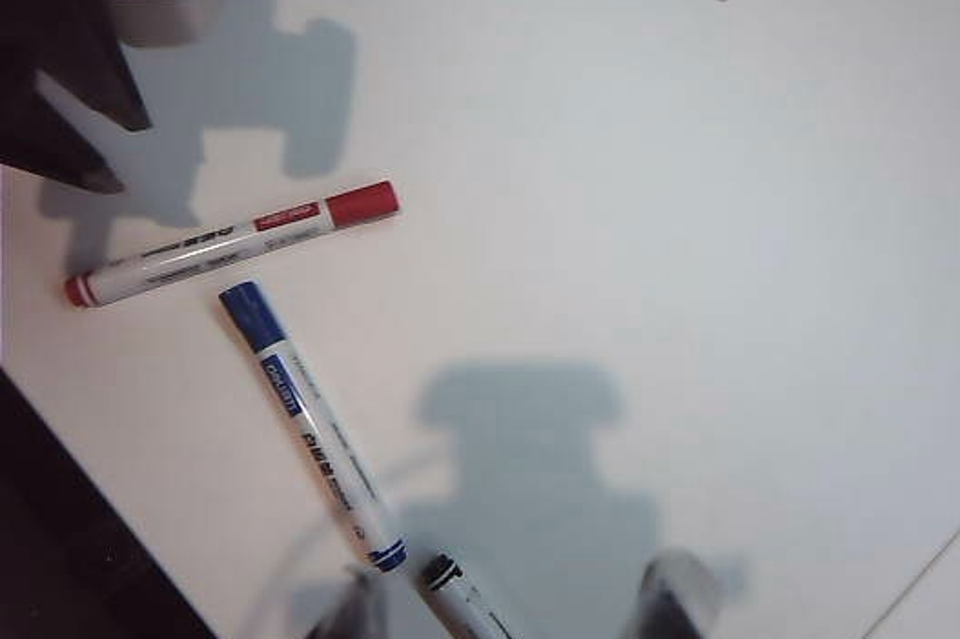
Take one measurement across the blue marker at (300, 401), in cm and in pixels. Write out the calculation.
Actual span ≈ 14.2 cm
Edge pixels: (235, 287), (395, 565)
Apparent span = √((395 − 235)² + (565 − 287)²) = 321 px
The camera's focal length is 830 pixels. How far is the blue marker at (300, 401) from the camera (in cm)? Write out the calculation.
Distance from the camera = focal length × actual span / apparent span = 830 × 14.2 / 321 = 36.7 cm
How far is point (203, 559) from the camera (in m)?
0.359
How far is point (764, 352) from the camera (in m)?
0.442
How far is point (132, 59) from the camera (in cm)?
39.2
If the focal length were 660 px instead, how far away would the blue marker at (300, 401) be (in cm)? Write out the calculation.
Distance from the camera = focal length × actual span / apparent span = 660 × 14.2 / 321 = 29.2 cm
